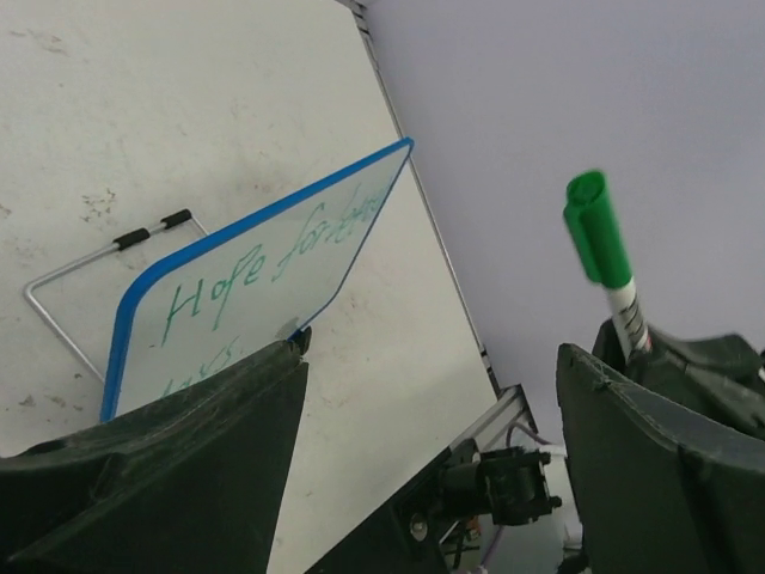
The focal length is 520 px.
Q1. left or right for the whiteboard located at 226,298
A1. left

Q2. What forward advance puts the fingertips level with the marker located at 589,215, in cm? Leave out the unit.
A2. 2.3

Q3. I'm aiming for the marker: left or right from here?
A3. right

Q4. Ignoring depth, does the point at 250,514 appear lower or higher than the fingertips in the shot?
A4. lower

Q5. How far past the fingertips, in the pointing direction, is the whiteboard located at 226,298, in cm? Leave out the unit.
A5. 10.2

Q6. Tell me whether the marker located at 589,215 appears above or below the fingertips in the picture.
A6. above

